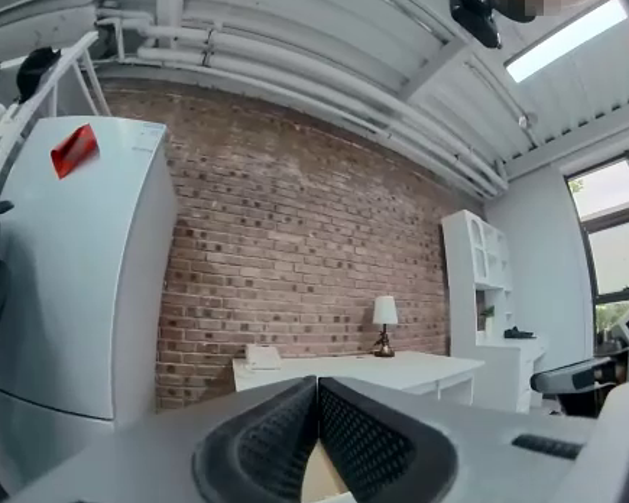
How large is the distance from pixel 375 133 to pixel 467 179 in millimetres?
1335

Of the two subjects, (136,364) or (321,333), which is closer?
(136,364)

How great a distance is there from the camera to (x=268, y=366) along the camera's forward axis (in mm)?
851

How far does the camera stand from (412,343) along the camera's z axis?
4.893ft

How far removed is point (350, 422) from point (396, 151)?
7.532 ft

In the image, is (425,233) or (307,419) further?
(425,233)

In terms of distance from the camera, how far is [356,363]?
104.7 centimetres

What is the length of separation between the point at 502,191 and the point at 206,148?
10.585 ft

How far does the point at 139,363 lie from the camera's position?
0.578 metres

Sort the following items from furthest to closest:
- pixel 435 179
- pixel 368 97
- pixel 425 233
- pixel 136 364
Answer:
1. pixel 435 179
2. pixel 425 233
3. pixel 368 97
4. pixel 136 364

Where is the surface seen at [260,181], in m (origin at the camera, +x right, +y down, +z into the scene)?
(-0.326, -0.435, 1.308)

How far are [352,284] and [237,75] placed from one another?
1.573 metres

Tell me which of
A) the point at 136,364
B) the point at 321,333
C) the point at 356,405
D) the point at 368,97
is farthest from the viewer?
the point at 368,97

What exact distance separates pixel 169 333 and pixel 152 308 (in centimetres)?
23.0

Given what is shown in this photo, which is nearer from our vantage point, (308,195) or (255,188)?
(255,188)

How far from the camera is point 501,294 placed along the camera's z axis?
1.789 metres

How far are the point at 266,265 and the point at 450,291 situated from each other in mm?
1546

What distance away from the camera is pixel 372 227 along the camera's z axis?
1583mm

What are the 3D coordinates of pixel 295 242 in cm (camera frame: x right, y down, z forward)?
(-11.2, -5.7, 130.1)

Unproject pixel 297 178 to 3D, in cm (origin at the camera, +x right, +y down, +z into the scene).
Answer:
(-11.3, -48.4, 142.1)

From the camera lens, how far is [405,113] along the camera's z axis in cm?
150.1

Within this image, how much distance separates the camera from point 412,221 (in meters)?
1.804

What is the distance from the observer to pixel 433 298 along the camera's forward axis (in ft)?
5.563
